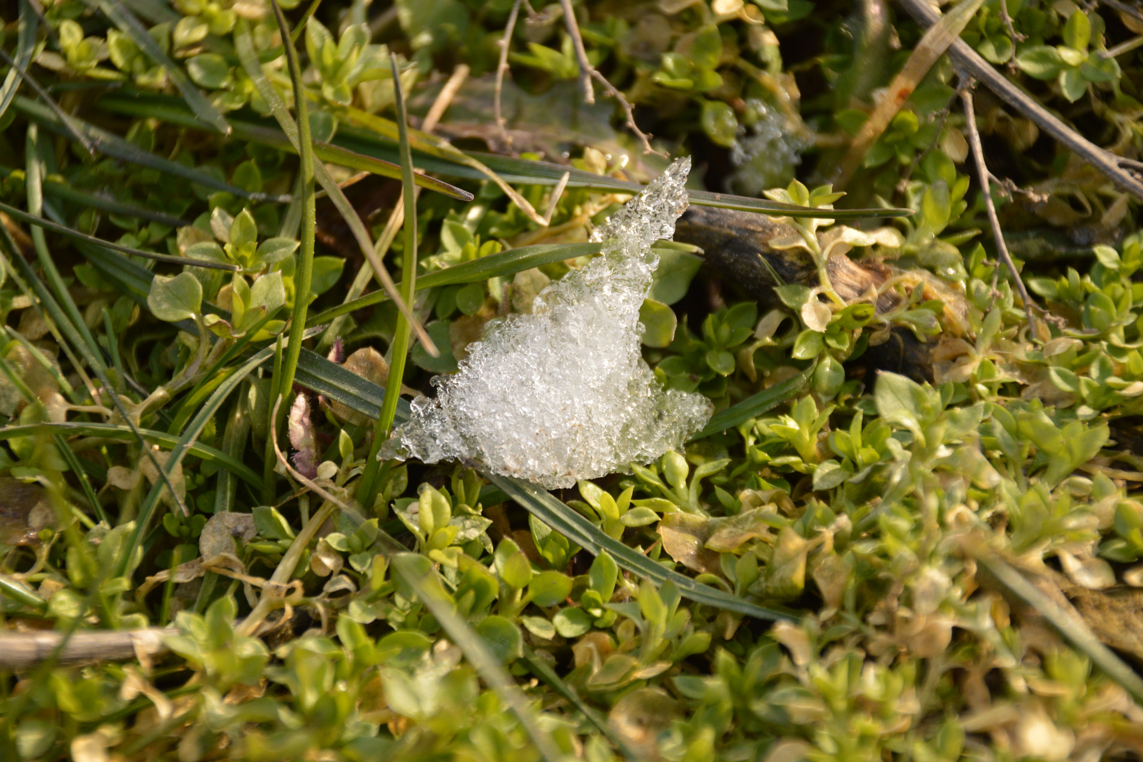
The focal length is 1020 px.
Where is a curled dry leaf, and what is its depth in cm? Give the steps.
Pixel: (303, 437)
Endpoints: (297, 396), (307, 478)
Span in pixels = √((307 − 297)² + (478 − 396)²) = 83 px
Actual span ≈ 1.1 cm
Distance from the camera = focal length × actual span / span in pixels = 1020 × 1.1 / 83 = 13.5 cm
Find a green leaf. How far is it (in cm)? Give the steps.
Pixel: (474, 271)
Endpoints: (306, 322), (598, 243)
Span in pixels = √((598 − 306)² + (322 − 243)²) = 302 px
Actual span ≈ 4.1 cm
Distance from the camera = focal length × actual span / span in pixels = 1020 × 4.1 / 302 = 13.8 cm
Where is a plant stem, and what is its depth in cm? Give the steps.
Pixel: (402, 321)
Endpoints: (368, 506), (395, 57)
Span in pixels = √((395 − 368)² + (506 − 57)²) = 450 px
Actual span ≈ 5.4 cm
Distance from the camera = focal length × actual span / span in pixels = 1020 × 5.4 / 450 = 12.2 cm
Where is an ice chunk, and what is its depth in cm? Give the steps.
Pixel: (566, 369)
Endpoints: (479, 465), (689, 161)
Span in pixels = √((689 − 479)² + (465 − 161)²) = 369 px
Actual span ≈ 5.0 cm
Distance from the camera = focal length × actual span / span in pixels = 1020 × 5.0 / 369 = 13.8 cm
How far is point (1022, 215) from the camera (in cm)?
16.4
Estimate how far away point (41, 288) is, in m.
0.143
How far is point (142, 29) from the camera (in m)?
0.154
